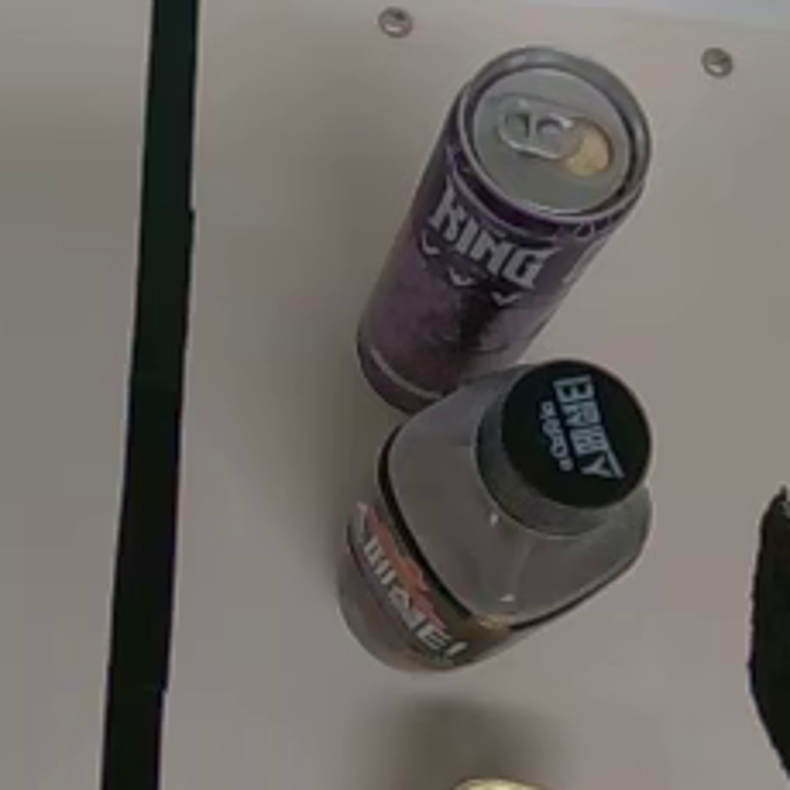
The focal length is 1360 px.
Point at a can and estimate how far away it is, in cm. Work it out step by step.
Position in the image: (506, 228)
Opposite edges: (420, 177), (568, 290)
Apparent span = √((568 − 420)² + (290 − 177)²) = 186 px
Real span ≈ 5.4 cm
Depth = focal length × real span ÷ apparent span = 1360 × 5.4 ÷ 186 = 39.5 cm
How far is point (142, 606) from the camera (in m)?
0.454
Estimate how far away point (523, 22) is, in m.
0.565
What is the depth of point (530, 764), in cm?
46.2
